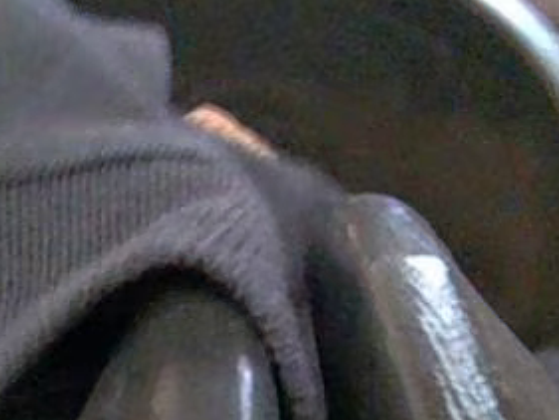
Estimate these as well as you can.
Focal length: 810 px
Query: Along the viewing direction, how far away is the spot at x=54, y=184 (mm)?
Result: It's roughly 89 millimetres from the lens.
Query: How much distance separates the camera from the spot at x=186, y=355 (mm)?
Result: Looks like 64 millimetres.
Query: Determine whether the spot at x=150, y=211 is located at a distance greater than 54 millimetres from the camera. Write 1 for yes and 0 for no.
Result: 1
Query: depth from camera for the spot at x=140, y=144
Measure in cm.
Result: Depth: 9.3 centimetres.
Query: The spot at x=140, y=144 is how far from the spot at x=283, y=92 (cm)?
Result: I get 24.2 centimetres.
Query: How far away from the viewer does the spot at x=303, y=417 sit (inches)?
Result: Roughly 2.6 inches.
